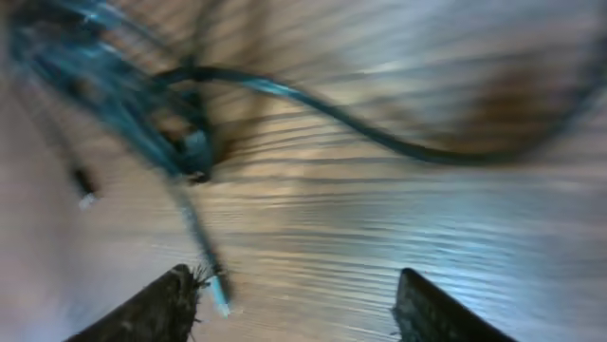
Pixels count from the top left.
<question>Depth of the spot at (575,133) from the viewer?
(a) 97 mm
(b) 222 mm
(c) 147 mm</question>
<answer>(a) 97 mm</answer>
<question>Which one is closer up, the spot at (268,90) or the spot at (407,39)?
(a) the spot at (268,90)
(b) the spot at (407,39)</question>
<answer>(b) the spot at (407,39)</answer>
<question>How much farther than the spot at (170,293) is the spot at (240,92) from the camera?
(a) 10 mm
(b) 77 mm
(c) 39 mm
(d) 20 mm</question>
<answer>(b) 77 mm</answer>
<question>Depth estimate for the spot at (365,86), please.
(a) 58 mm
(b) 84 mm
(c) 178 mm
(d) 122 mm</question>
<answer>(d) 122 mm</answer>
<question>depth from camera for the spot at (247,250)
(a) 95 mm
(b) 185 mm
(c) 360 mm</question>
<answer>(b) 185 mm</answer>
